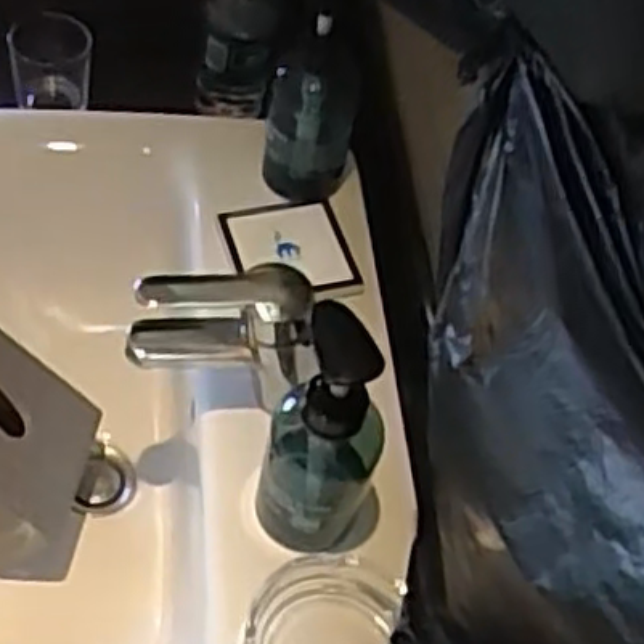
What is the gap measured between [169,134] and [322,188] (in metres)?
0.142

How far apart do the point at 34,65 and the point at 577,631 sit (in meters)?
0.739

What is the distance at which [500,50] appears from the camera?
0.556 m

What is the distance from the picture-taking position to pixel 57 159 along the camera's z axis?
867 millimetres

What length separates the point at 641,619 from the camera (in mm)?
391

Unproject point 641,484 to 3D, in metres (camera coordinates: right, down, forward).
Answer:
(0.118, 0.061, 0.420)

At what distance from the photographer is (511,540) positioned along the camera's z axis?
44.7cm

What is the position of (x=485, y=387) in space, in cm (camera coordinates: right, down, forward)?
(7.1, 2.9, 48.6)

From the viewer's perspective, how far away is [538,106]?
53.8 centimetres

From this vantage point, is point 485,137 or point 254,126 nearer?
point 485,137

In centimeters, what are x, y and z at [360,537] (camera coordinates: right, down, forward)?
(2.3, 13.4, 67.8)

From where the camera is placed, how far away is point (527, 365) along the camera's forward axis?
0.483m

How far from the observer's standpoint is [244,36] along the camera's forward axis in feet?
3.063

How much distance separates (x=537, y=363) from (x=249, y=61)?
558mm

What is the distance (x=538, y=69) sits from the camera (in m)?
0.534

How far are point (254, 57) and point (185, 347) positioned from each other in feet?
1.212

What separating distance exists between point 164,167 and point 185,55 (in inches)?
15.97

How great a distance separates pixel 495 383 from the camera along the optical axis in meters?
0.484

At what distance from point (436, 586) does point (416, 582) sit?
0.42 inches
